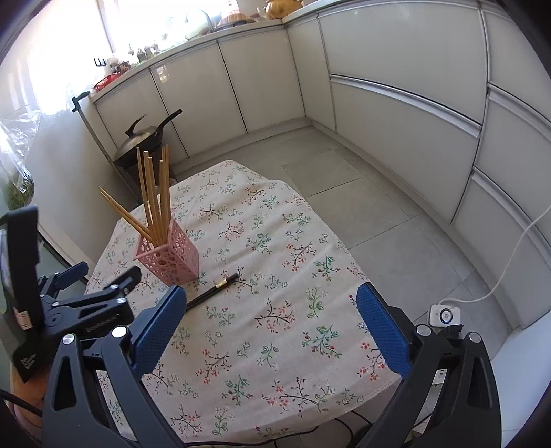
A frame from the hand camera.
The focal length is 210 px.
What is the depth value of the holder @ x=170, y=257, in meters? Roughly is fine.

0.31 m

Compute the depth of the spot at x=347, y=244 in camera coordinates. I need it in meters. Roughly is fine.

0.64 m

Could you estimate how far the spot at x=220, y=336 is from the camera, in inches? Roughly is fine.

11 in

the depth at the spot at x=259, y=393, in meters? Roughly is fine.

0.21 m

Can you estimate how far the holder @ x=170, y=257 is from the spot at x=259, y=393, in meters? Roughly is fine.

0.24 m

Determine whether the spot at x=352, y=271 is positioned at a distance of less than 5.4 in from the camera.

no

